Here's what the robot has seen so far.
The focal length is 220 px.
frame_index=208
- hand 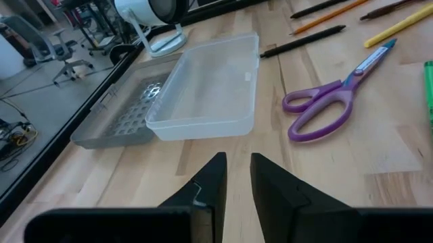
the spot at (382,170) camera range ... 7.1 inches.
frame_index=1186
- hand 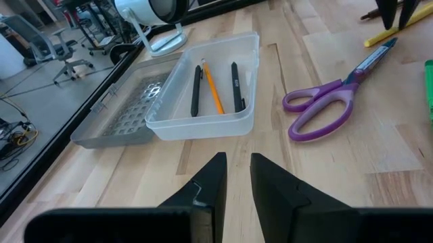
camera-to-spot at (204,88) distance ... 13.9 inches.
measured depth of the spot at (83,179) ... 11.5 inches.
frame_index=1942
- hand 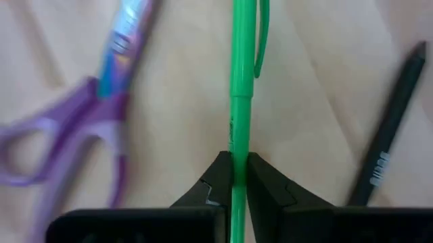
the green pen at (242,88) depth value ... 3.9 inches.
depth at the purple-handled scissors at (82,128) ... 4.5 inches.
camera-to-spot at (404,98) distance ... 4.6 inches.
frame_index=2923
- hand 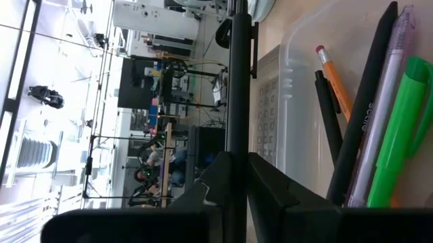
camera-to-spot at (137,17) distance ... 173.2 inches.
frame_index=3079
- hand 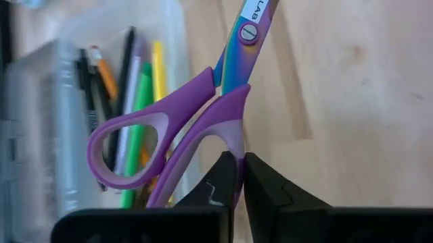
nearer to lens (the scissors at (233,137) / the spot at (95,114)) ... The scissors at (233,137).
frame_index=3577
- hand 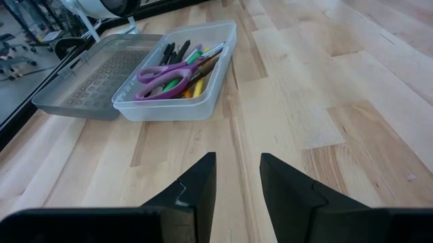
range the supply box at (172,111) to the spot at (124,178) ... 3.6 inches.
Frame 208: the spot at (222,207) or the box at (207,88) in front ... The spot at (222,207).
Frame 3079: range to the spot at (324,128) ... 5.4 inches.
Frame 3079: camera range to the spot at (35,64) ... 10.9 inches.
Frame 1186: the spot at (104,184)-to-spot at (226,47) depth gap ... 4.6 inches.
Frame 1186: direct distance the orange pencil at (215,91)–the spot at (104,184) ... 7.6 inches.
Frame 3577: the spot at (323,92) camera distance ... 9.7 inches.
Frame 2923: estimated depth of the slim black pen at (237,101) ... 4.3 inches.
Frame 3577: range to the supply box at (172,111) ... 10.3 inches.
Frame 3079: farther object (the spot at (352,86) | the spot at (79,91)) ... The spot at (79,91).
